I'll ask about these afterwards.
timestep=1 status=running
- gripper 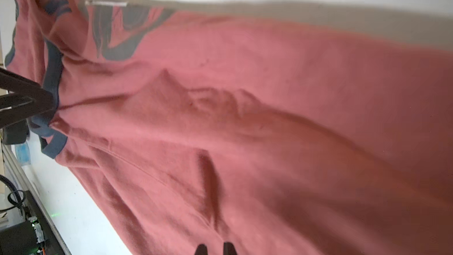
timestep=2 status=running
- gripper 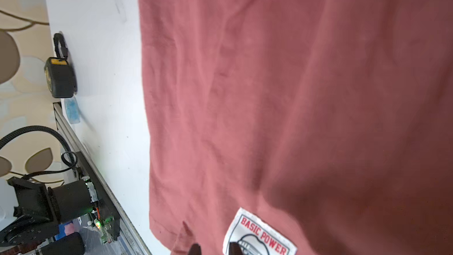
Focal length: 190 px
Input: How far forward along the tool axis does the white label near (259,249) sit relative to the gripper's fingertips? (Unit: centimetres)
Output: 1.8 centimeters
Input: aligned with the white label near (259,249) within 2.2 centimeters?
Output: No
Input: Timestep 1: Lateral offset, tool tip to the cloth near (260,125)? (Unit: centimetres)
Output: 2.5 centimeters right
